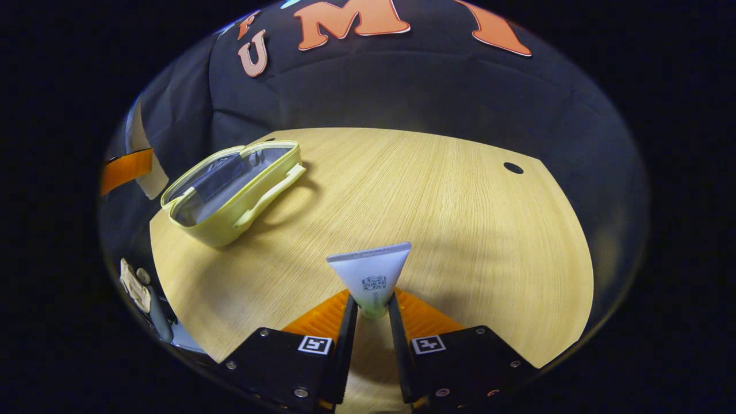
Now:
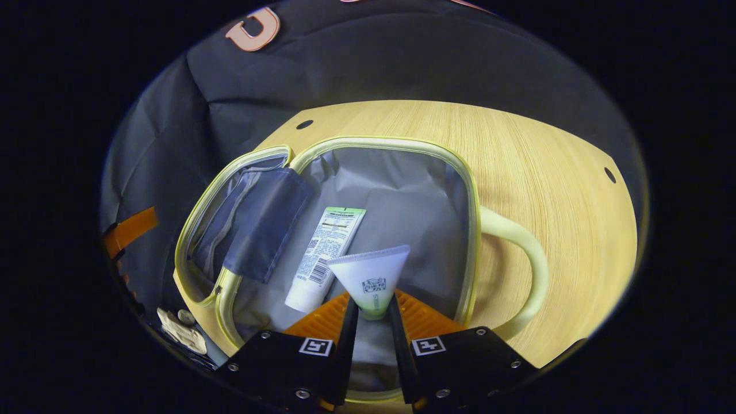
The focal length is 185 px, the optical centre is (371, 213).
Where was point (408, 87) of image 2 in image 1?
[334, 117]
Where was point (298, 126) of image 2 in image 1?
[264, 141]
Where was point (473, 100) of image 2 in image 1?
[377, 124]
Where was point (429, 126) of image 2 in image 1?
[330, 141]
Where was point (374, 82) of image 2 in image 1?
[314, 114]
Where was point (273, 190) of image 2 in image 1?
[226, 161]
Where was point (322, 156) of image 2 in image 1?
[254, 151]
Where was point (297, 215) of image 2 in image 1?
[232, 177]
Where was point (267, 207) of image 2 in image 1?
[220, 167]
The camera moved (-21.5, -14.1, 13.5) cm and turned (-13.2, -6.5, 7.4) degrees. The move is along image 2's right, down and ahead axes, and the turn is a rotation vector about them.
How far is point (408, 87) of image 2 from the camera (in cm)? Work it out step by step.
Same point in image 1: (334, 117)
Lens distortion: too large to triangulate
Estimated depth ≈ 34.0 cm
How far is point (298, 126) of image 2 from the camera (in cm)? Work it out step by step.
Same point in image 1: (264, 141)
Lens distortion: too large to triangulate
Estimated depth ≈ 44.2 cm
